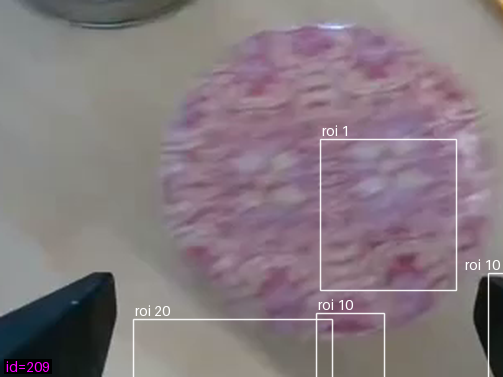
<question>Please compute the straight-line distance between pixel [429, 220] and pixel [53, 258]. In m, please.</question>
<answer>0.235 meters</answer>
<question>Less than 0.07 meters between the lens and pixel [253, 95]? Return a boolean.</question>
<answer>false</answer>
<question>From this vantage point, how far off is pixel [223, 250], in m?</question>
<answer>0.100 meters</answer>
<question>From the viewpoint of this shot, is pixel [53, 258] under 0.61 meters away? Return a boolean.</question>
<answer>true</answer>
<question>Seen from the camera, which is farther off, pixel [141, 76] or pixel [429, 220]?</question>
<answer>pixel [141, 76]</answer>
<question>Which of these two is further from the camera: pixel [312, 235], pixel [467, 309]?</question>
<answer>pixel [467, 309]</answer>
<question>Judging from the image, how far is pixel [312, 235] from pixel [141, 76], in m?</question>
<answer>0.076 meters</answer>
